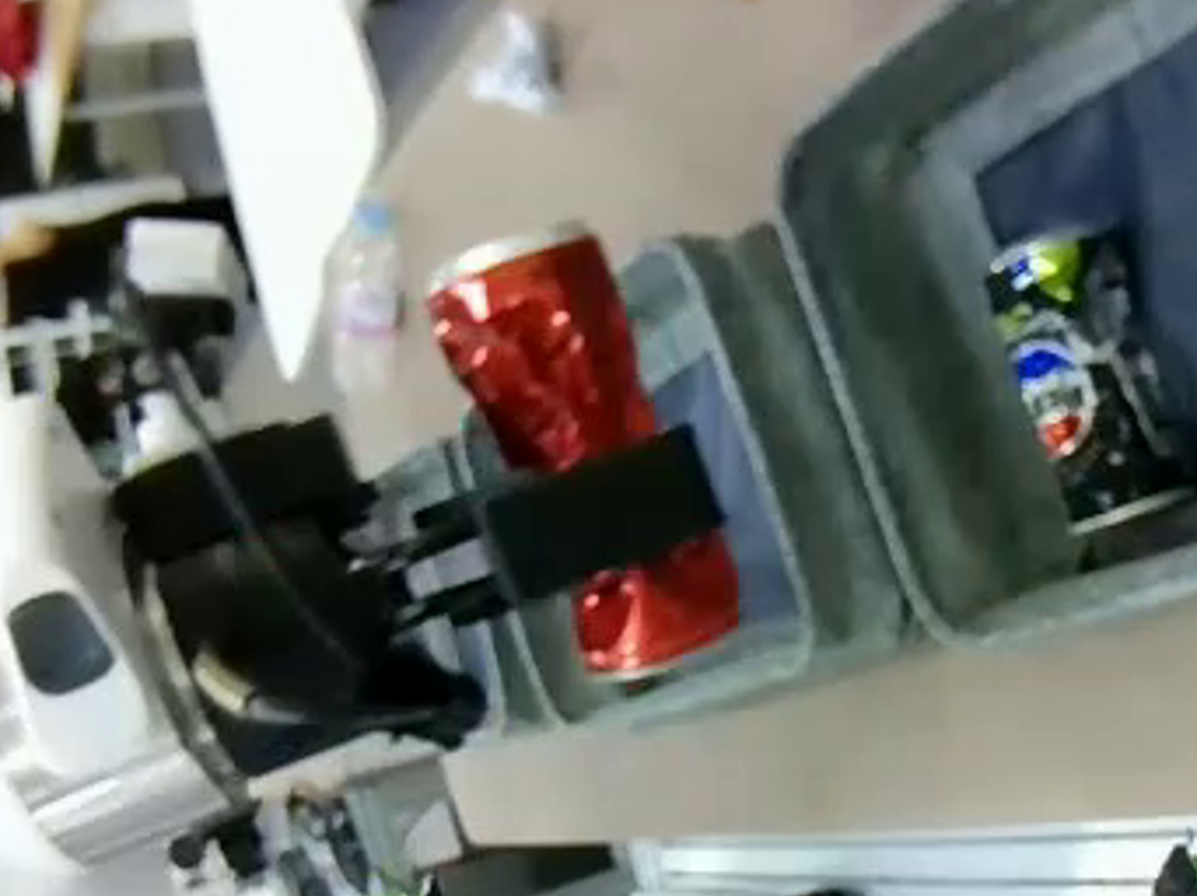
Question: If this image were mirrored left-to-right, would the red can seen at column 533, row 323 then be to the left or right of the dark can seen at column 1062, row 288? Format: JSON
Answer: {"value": "right"}

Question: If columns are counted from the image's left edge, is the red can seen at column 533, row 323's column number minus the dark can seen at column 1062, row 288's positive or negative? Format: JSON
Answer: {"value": "negative"}

